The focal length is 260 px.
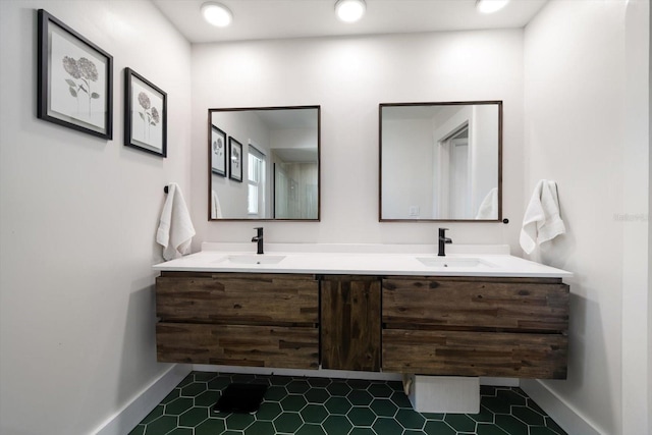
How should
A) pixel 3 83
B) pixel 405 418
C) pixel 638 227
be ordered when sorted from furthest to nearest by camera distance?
pixel 405 418, pixel 638 227, pixel 3 83

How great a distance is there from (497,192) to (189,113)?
2.24m

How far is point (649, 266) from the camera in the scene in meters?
1.00

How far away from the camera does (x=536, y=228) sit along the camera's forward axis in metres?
1.51

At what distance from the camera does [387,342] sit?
1288 mm

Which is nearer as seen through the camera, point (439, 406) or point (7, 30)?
point (7, 30)

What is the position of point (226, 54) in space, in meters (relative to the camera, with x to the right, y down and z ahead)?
(-0.72, -1.19, 1.90)

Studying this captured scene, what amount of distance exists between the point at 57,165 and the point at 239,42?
56.4 inches

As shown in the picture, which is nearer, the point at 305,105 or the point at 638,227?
the point at 638,227

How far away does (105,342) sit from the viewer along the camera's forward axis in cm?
125

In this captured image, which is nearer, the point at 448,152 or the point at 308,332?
the point at 308,332

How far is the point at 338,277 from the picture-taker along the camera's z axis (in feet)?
4.32

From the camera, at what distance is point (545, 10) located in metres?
1.54

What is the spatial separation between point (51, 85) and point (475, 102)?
7.22 ft

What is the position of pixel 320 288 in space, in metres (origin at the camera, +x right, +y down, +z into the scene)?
(-0.03, 0.36, 1.32)

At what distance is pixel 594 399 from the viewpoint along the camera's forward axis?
4.01 feet

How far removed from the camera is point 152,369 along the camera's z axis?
1.54 metres

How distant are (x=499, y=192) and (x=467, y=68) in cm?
86

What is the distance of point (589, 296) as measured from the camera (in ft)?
4.13

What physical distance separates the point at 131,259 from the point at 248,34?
164 centimetres

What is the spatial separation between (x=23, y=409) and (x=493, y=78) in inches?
113

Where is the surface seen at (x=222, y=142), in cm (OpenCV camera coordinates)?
(-76, -55, 192)

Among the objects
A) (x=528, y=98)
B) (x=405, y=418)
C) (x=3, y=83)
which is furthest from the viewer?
(x=528, y=98)
